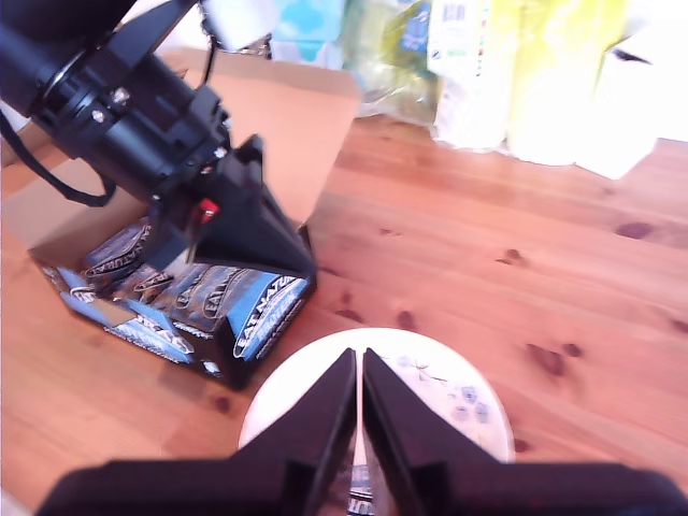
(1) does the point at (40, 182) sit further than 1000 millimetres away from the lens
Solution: No
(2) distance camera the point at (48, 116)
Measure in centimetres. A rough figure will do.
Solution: 21 centimetres
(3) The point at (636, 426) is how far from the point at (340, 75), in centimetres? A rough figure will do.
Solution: 40 centimetres
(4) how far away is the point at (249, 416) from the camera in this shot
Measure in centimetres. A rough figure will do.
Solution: 38 centimetres
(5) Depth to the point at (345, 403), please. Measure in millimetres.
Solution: 99 millimetres
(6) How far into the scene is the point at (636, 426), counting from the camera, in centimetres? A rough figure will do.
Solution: 38 centimetres
